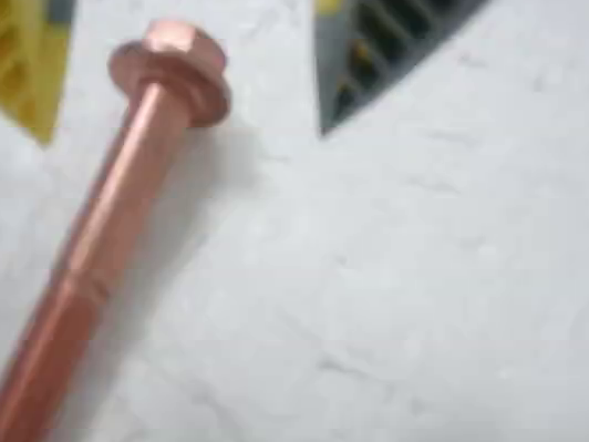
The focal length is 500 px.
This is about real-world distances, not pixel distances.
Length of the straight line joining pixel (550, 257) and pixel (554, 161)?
about 33 mm
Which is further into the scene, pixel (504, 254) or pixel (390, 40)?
pixel (504, 254)
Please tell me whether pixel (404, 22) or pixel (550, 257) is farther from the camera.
pixel (550, 257)
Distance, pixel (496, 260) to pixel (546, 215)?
about 21 mm
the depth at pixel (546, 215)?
about 161 mm
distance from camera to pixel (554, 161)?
about 154 mm
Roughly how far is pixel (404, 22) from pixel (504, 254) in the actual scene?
about 115 mm
